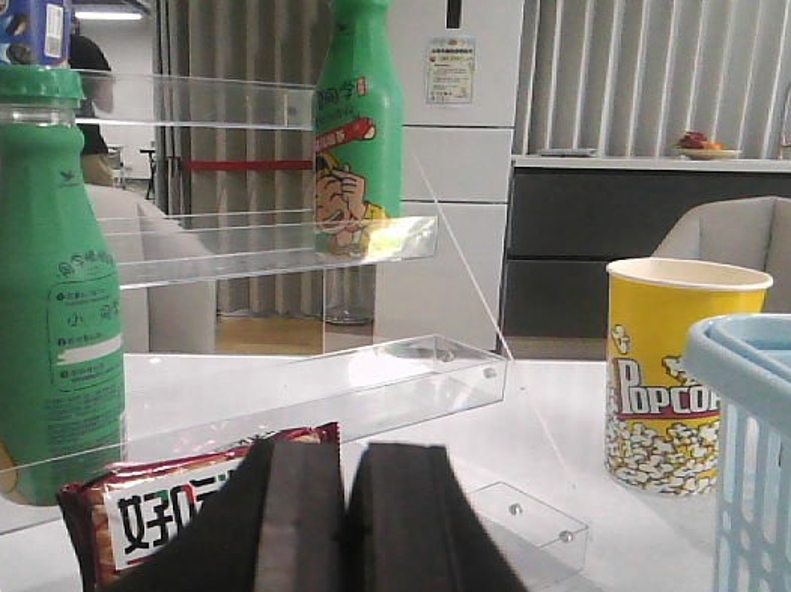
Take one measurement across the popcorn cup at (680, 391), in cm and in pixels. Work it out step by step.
Physical span ≈ 19.8 cm
Edges: (673, 495), (691, 260)
Span in the image = √((691 − 673)² + (495 − 260)²) = 236 px
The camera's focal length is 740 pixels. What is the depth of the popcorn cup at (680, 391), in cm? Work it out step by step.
Distance = focal length × physical span / span in the image = 740 × 19.8 / 236 = 62.1 cm
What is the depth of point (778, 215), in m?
1.634
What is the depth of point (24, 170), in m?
0.335
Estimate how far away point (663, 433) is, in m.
0.581
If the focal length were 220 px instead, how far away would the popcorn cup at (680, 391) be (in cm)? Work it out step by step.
Distance = focal length × physical span / span in the image = 220 × 19.8 / 236 = 18.5 cm
